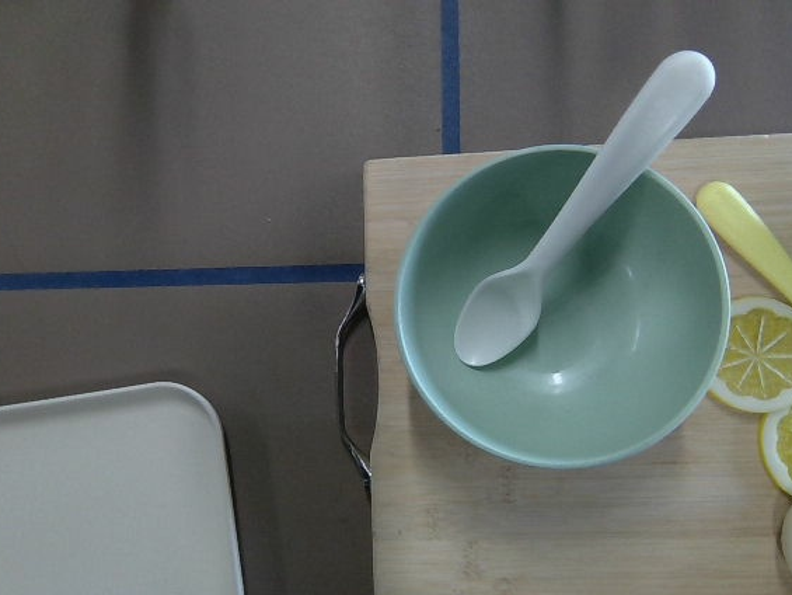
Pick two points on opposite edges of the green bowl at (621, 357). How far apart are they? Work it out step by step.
True size ≈ 13.4 cm
Opposite edges: (406, 254), (718, 363)
Apparent size = √((718 − 406)² + (363 − 254)²) = 330 px
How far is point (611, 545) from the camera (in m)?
0.329
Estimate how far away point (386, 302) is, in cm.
34.8
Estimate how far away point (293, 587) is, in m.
0.357
